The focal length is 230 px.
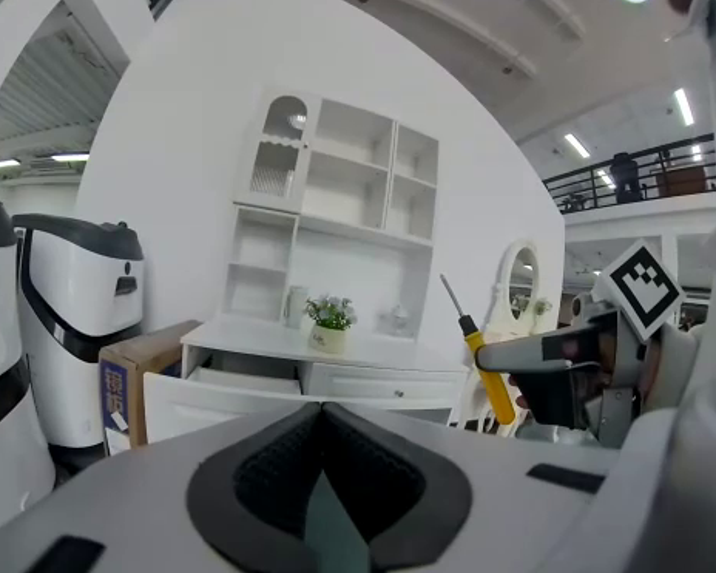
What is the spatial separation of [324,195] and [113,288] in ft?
3.602

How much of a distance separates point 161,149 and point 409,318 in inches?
67.83

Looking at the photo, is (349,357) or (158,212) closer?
(349,357)

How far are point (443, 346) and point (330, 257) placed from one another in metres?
0.960

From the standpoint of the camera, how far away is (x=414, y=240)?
45.91 inches

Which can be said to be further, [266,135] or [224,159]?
[224,159]

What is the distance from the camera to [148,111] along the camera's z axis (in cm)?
87.6

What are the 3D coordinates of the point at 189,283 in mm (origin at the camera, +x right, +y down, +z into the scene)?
(-879, -19, 1025)

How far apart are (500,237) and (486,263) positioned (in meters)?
0.269

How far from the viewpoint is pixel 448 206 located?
4.917ft

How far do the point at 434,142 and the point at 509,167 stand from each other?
3.339 ft

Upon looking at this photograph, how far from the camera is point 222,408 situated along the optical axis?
0.383 meters

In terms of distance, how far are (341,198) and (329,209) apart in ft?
0.325

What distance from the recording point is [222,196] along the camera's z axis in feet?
3.480

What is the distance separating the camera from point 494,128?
1.699 meters

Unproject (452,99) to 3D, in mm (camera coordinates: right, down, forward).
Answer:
(797, -1467, 1536)

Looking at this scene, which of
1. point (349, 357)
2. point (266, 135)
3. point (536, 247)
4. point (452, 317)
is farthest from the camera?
point (536, 247)

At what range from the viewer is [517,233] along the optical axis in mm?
1766

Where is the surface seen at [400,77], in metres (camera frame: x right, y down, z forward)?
(0.358, -1.504, 1.374)

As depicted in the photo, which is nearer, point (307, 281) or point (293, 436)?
point (293, 436)

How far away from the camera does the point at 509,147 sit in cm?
176.5

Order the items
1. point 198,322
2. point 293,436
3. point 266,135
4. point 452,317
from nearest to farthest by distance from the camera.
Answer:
point 293,436 < point 266,135 < point 198,322 < point 452,317

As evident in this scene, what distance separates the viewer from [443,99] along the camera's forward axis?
1.501m
